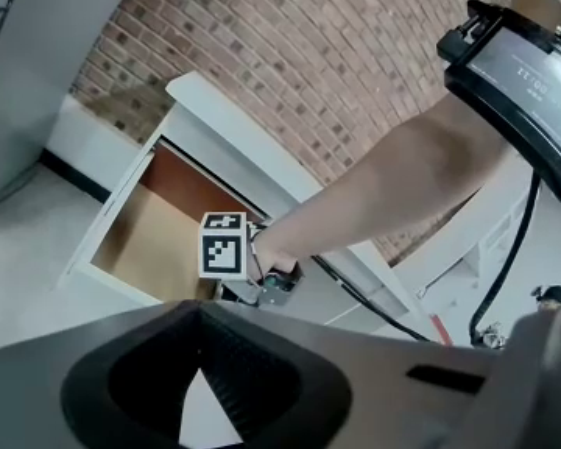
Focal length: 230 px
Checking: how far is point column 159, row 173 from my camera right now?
About 431 millimetres.
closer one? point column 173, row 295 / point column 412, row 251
I'd say point column 173, row 295.
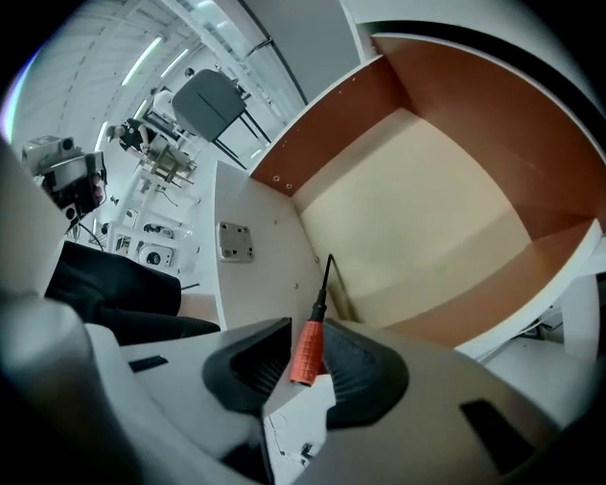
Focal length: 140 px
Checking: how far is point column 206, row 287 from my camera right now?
About 1053 millimetres.
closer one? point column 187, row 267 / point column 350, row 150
I'd say point column 350, row 150.
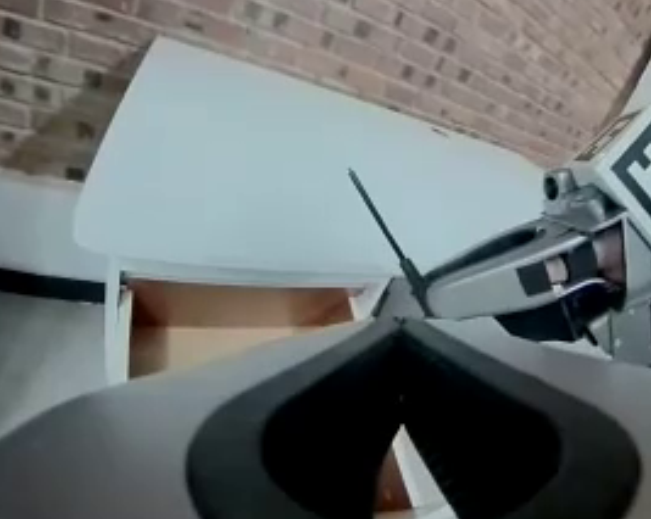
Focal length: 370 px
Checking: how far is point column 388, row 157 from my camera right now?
About 643 millimetres.
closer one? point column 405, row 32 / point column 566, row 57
I'd say point column 405, row 32.
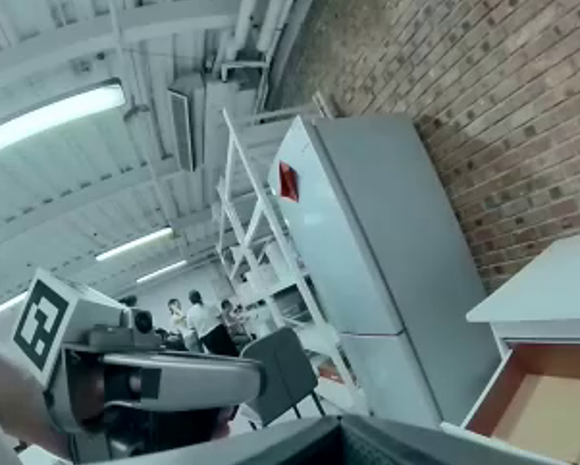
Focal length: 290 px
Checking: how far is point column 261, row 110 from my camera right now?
About 2648 millimetres.
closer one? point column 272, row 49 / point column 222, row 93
I'd say point column 272, row 49.
